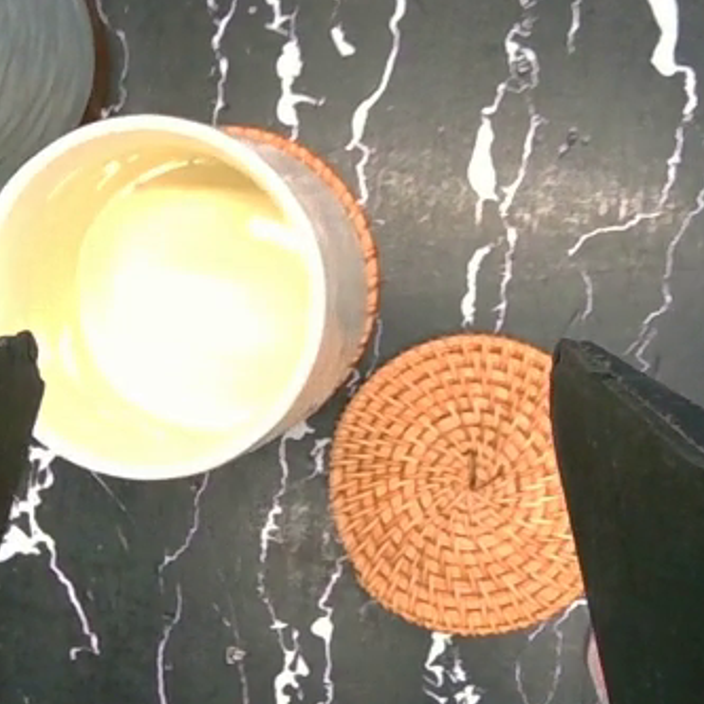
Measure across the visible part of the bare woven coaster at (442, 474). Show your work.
True span ≈ 9.6 cm
Edge pixels: (427, 344), (469, 633)
Apparent span = √((469 − 427)² + (633 − 344)²) = 292 px
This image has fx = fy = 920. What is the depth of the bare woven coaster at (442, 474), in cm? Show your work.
Depth = focal length × true span / apparent span = 920 × 9.6 / 292 = 30.2 cm
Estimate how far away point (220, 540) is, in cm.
31.5
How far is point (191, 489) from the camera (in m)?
0.316
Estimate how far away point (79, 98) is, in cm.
29.7
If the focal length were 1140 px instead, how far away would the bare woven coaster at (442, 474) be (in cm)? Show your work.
Depth = focal length × true span / apparent span = 1140 × 9.6 / 292 = 37.5 cm
